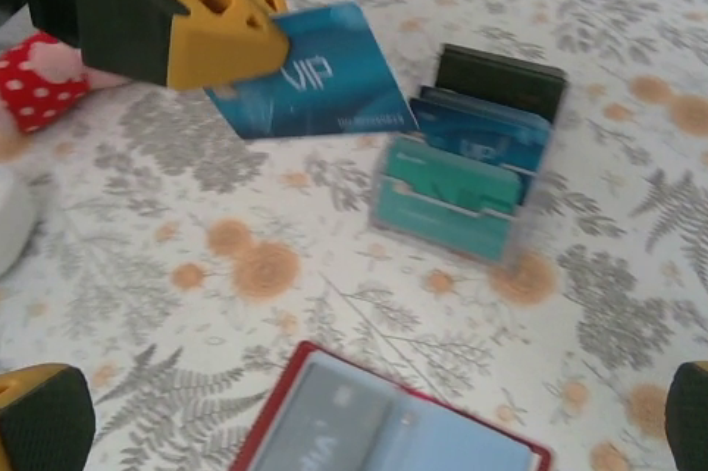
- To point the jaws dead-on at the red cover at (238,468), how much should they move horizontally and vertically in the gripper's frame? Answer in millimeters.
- 78 millimeters to the left, 215 millimeters down
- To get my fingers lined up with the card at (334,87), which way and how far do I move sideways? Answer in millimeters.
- 15 millimeters to the left
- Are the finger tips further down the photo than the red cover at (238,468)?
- no
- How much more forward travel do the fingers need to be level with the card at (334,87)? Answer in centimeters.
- 12.8 centimeters
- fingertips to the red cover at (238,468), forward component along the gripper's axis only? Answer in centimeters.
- 14.9 centimeters
